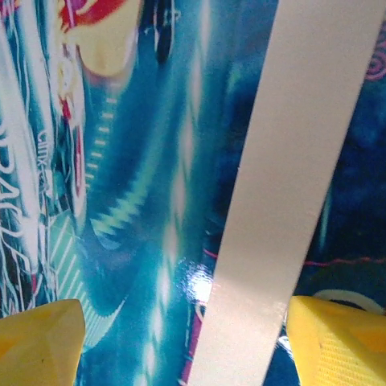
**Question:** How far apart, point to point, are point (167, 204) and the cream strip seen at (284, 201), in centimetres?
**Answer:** Around 3.9 centimetres, point to point.

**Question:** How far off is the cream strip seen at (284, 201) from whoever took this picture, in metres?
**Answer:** It's 0.088 metres away.

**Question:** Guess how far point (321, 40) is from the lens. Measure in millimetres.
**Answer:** Somewhere near 76 millimetres.

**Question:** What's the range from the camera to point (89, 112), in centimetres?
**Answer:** Estimated at 11.7 centimetres.

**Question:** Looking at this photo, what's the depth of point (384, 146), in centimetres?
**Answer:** About 7.5 centimetres.

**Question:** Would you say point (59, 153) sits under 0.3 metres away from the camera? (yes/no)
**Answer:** Yes

